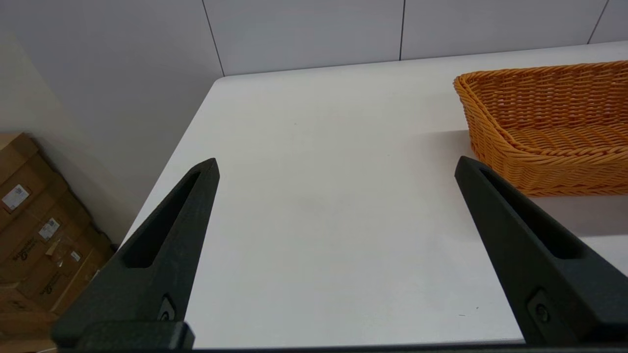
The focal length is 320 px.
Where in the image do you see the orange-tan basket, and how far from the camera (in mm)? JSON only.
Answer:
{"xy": [544, 117], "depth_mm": 453}

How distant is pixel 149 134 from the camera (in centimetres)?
81.0

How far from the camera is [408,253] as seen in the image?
1.068 ft

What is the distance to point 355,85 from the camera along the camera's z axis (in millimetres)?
621

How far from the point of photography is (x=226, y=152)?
48.7 centimetres

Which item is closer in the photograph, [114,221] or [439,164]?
[439,164]

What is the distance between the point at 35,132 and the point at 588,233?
3.753ft

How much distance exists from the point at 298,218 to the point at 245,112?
28.4 cm

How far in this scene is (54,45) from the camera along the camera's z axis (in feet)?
2.175

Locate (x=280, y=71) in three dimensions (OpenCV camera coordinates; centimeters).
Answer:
(-8.5, -24.3, 70.2)

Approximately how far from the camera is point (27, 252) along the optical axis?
0.824 meters

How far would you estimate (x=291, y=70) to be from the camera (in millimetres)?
701

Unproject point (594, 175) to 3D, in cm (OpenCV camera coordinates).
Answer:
(28.6, -0.5, 32.5)

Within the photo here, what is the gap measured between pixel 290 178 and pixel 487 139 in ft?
0.794

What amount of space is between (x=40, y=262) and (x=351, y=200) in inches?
37.42

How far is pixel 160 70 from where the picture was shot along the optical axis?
696 millimetres

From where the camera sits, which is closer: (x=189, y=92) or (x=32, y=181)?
(x=189, y=92)
